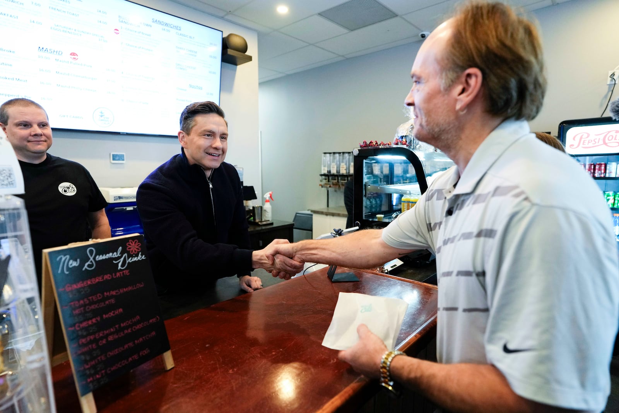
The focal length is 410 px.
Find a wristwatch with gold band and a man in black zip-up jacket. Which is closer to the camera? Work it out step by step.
Wristwatch with gold band: at (387, 371), depth ≈ 95.9 cm
Man in black zip-up jacket: at (200, 213), depth ≈ 174.4 cm
Comparison: 95.9 < 174.4
Answer: wristwatch with gold band
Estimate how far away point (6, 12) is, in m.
2.25
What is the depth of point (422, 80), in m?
1.05
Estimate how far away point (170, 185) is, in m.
1.66
